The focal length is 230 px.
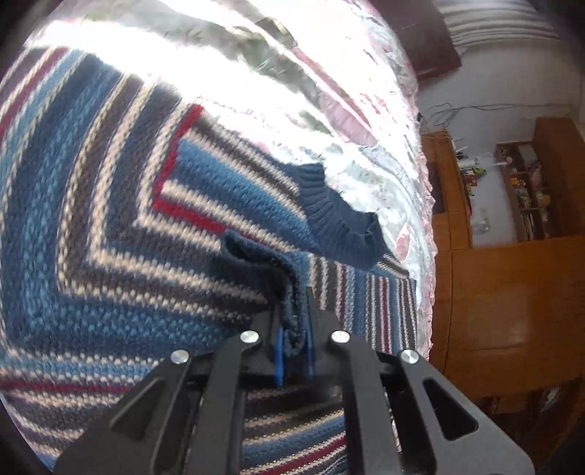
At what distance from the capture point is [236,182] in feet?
0.484

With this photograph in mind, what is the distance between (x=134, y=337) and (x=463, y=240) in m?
1.942

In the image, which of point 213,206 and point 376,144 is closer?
point 213,206

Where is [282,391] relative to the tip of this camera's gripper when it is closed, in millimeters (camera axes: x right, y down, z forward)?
(-9, 85, 19)

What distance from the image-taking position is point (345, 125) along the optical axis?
11.26 inches

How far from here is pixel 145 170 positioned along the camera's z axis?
9.8 cm

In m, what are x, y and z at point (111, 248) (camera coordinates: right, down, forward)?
(-0.088, 0.004, 0.082)

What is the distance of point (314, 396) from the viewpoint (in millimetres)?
174

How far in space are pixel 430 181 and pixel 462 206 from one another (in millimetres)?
386

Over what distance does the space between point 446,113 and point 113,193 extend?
2.366 m

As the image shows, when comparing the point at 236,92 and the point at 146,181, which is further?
the point at 236,92

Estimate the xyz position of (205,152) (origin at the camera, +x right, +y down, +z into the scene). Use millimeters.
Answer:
(-57, -56, 129)

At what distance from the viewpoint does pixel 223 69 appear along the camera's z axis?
151 mm

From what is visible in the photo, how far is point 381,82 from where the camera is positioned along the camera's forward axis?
542 mm

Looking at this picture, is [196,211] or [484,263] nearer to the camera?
[196,211]

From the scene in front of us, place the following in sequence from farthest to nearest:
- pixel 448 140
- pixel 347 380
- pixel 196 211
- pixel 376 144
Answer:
pixel 448 140
pixel 376 144
pixel 196 211
pixel 347 380

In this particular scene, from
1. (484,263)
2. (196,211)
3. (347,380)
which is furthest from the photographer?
(484,263)

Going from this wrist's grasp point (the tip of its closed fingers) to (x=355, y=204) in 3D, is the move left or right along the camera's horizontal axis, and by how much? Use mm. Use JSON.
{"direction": "right", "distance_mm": 86}

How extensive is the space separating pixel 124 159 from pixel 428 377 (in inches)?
6.57

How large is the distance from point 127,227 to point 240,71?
174 millimetres

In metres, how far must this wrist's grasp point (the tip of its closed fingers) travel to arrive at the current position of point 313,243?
0.094

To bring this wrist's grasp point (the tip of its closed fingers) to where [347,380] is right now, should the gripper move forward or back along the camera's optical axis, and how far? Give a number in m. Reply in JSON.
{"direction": "back", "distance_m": 0.068}

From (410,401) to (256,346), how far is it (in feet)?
0.191

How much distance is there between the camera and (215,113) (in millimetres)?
148

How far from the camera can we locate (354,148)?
31.3 centimetres

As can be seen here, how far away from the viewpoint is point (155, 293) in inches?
3.88

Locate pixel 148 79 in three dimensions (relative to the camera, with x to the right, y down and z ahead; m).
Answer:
(-0.099, -0.109, 0.098)
